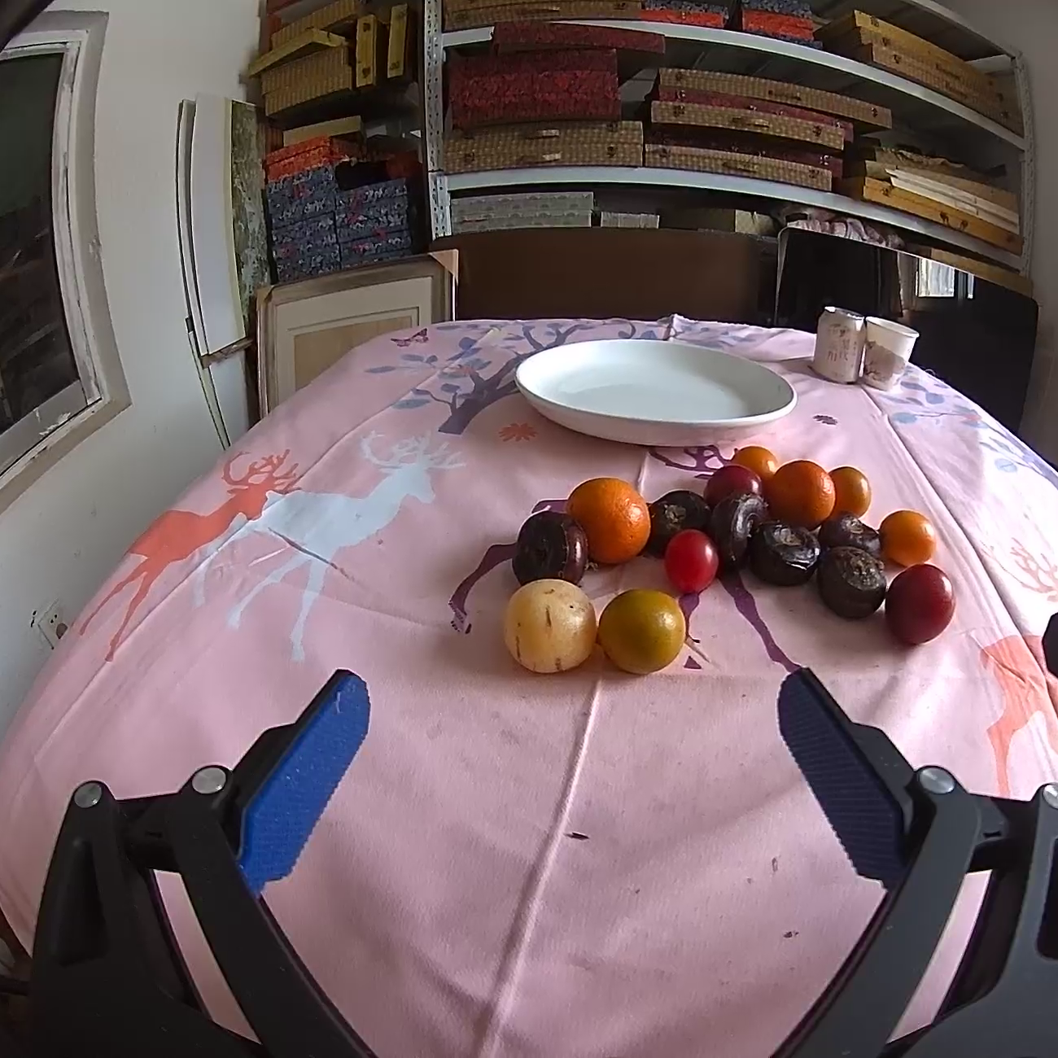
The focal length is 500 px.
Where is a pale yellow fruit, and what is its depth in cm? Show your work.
Location: (549, 622)
Edge pixels: (550, 579), (550, 672)
Size in the image = 672 - 579 = 93 px
Physical size ≈ 3.9 cm
Depth = focal length × physical size / size in the image = 500 × 3.9 / 93 = 21.0 cm
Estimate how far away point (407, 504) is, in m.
0.326
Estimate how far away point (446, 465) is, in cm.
36.6
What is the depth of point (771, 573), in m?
0.252
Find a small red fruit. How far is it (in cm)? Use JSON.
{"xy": [920, 596], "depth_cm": 20.2}
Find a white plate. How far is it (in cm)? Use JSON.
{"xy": [631, 391], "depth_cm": 47.8}
